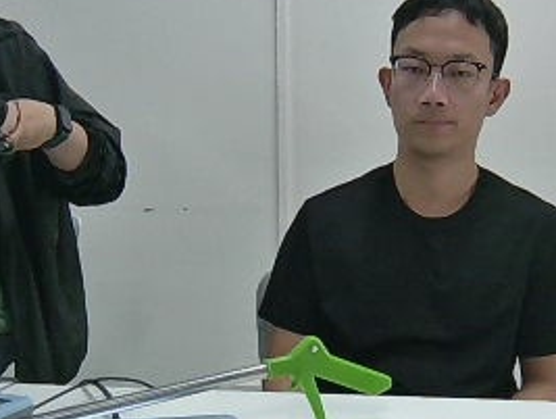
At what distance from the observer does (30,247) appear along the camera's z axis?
177.7 cm

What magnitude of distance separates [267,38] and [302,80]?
13.7cm

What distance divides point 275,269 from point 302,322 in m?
0.10

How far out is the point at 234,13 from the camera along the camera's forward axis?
251.7cm

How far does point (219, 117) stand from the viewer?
254.8 cm

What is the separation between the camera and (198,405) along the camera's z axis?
4.065 ft

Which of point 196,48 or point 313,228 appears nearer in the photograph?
point 313,228

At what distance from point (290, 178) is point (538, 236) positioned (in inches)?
45.05

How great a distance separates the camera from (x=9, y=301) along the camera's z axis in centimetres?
174.4

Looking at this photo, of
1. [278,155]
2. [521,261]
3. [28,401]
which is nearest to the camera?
[28,401]

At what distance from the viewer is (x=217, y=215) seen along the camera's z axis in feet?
8.44

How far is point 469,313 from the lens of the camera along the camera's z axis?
1436mm

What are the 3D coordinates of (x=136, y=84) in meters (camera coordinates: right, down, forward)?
(-0.365, -0.320, 2.571)

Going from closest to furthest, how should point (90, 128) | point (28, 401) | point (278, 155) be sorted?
point (28, 401)
point (90, 128)
point (278, 155)

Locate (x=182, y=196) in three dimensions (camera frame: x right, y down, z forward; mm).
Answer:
(-252, -31, 2581)

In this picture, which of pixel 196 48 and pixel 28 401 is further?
pixel 196 48

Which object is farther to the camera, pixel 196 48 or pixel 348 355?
pixel 196 48

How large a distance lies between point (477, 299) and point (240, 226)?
47.44 inches

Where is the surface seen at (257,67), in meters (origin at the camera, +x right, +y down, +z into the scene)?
(-0.052, -0.359, 2.522)

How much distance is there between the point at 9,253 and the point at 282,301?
0.54 m

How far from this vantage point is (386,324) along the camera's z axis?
1.45 m

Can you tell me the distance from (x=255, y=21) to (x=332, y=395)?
1.42 m

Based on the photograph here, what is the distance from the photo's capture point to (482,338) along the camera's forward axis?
4.724 feet
